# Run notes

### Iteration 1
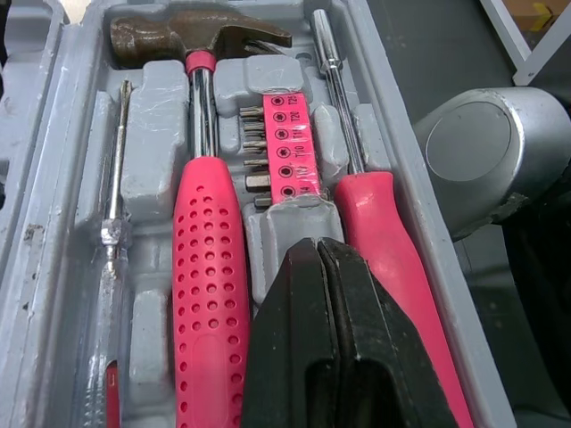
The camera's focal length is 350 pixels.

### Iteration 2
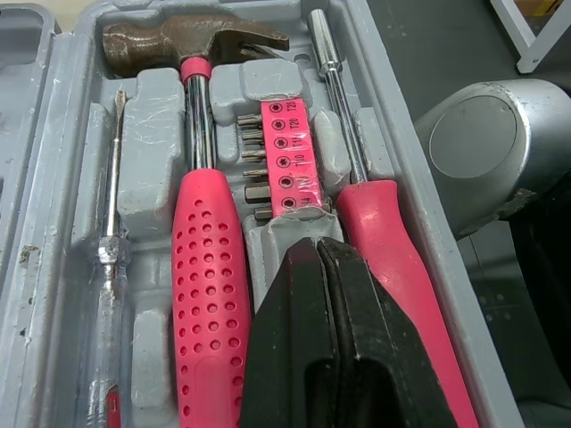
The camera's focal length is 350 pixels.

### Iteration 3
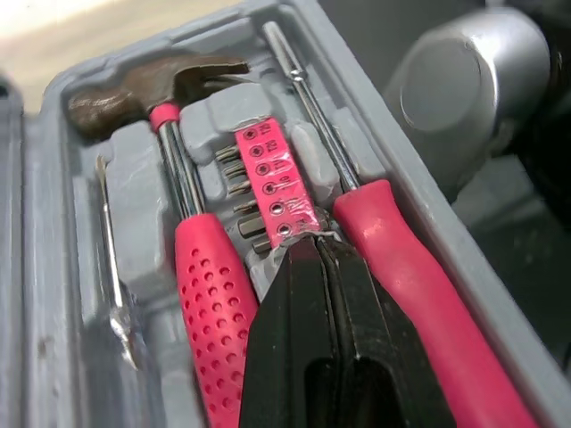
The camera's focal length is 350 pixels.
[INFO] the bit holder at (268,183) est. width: 1.4 centimeters
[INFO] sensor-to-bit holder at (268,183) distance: 10.4 centimeters
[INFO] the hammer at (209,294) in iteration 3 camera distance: 9.2 centimeters
